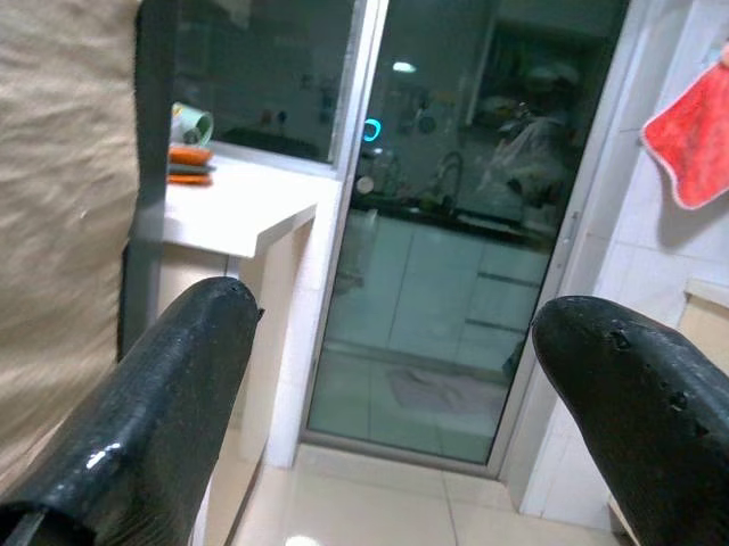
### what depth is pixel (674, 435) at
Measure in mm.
63 millimetres

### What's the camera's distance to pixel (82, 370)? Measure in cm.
36 centimetres

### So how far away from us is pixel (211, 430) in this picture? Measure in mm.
76 millimetres

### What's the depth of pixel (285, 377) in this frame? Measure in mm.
1127 millimetres

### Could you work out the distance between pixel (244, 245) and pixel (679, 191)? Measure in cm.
82 centimetres

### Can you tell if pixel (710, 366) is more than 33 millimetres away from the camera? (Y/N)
Y

